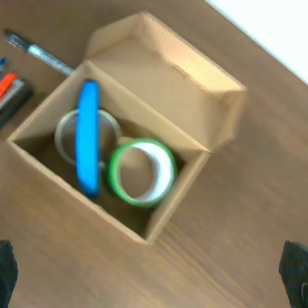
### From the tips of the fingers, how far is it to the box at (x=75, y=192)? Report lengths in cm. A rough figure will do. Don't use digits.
twenty-two centimetres

